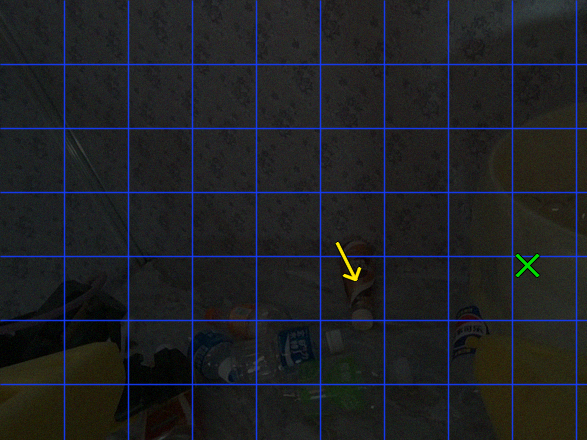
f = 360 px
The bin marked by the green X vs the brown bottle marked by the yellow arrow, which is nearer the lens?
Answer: The bin
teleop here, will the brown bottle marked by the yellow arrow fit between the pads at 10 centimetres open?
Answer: Yes
